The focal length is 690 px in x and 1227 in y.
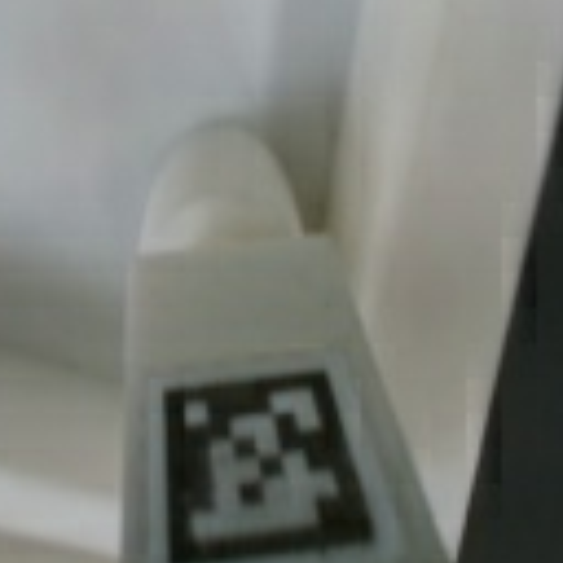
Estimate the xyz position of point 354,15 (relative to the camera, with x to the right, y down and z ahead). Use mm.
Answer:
(13, -28, 131)

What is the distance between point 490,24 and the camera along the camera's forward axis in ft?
0.357

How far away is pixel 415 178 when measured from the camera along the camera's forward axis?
0.373 ft

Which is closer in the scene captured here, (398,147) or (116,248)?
(398,147)

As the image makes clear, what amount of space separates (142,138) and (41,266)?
0.084 ft

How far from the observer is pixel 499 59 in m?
0.110

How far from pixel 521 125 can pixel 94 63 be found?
0.244ft

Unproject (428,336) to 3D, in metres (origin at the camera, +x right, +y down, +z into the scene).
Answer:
(0.025, 0.005, 0.120)

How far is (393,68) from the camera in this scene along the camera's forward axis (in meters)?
0.117

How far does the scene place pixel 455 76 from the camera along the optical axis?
11.0 cm

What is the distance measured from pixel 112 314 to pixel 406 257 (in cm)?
6.0

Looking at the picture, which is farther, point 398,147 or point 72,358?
point 72,358

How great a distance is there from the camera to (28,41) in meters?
0.126

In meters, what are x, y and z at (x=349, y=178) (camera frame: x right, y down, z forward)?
(0.012, -0.011, 0.129)

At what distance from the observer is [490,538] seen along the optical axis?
16.3 cm

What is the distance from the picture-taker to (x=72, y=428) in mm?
135

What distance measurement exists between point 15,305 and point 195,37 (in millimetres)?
48

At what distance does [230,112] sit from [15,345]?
52mm

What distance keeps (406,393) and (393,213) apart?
1.9cm

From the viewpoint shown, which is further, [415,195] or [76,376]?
[76,376]

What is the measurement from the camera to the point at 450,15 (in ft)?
0.354
